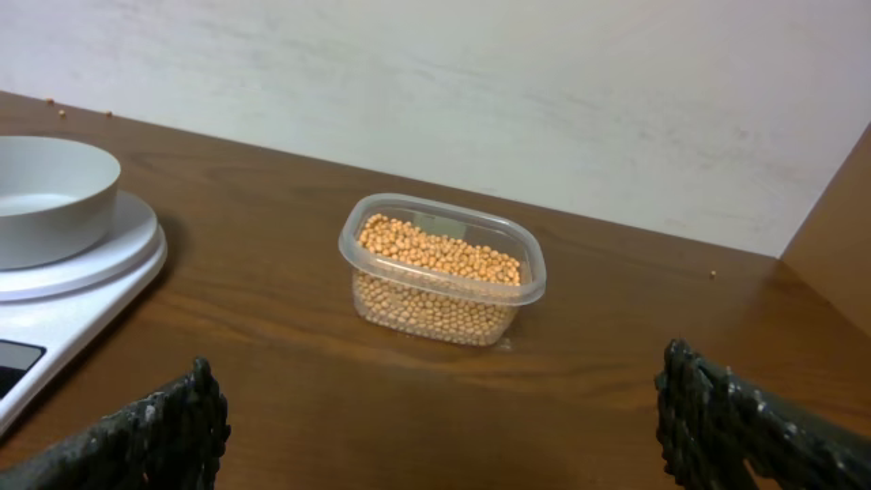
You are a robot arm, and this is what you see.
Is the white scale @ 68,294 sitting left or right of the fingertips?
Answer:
Left
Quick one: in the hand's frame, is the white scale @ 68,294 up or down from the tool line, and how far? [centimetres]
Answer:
Down 7.9 cm
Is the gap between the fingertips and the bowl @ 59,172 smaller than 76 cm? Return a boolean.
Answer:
True
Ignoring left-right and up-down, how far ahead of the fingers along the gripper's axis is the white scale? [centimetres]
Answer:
17.3 cm
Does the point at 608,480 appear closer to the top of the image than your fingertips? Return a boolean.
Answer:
False
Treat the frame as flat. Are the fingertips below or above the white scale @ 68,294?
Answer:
Below
